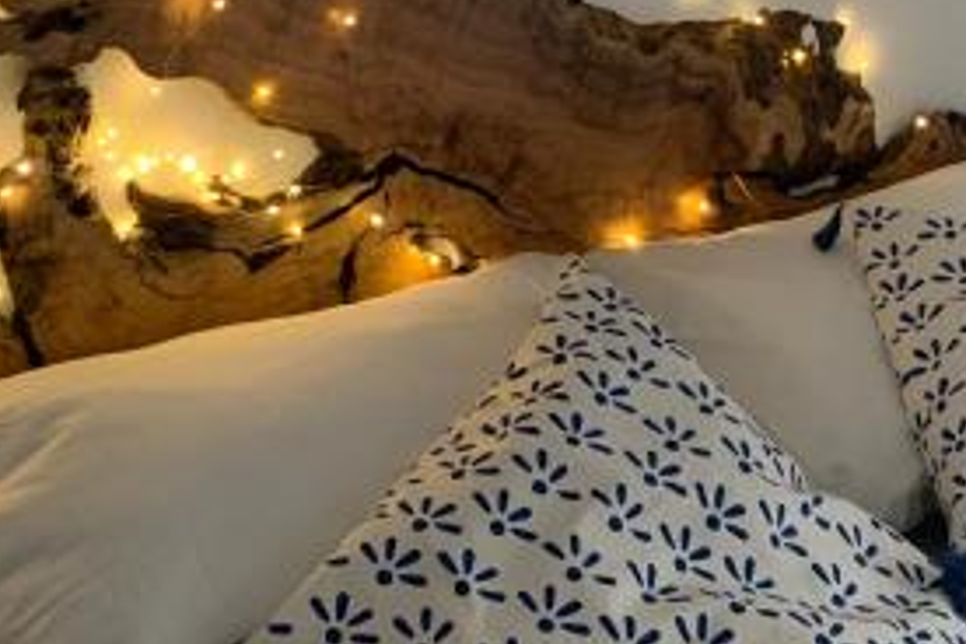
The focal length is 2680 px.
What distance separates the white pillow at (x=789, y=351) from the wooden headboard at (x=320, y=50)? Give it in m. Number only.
0.57

